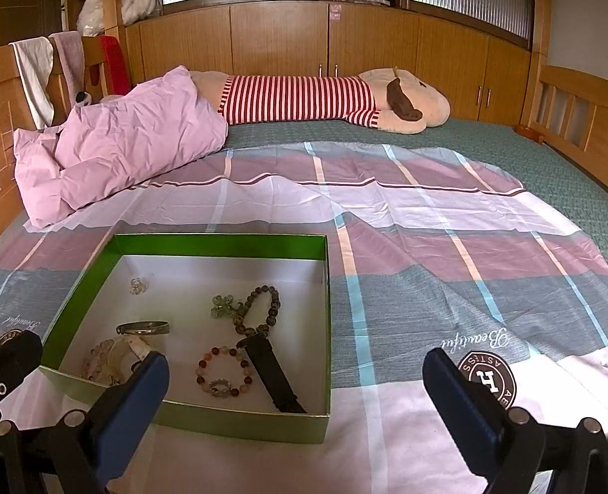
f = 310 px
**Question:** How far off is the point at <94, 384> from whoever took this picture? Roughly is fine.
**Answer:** Approximately 182mm.

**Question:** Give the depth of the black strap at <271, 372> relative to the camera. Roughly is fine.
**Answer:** Estimated at 255mm.

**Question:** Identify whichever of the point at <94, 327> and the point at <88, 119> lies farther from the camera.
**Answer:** The point at <88, 119>, I'd say.

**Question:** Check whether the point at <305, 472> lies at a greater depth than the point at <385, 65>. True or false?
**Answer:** false

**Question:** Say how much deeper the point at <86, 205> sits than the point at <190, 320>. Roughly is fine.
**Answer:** Looks like 216mm.

